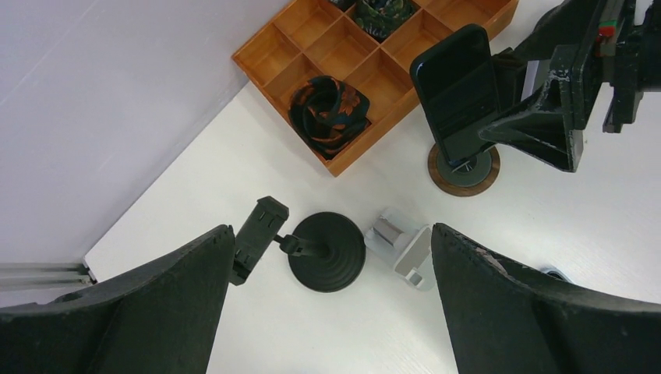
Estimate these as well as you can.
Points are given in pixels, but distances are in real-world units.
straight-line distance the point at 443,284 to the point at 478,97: 10.5 inches
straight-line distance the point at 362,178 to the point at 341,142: 2.5 inches
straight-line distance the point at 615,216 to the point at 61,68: 26.5 inches
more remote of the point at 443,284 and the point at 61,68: The point at 61,68
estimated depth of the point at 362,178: 19.5 inches
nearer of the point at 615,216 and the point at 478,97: The point at 478,97
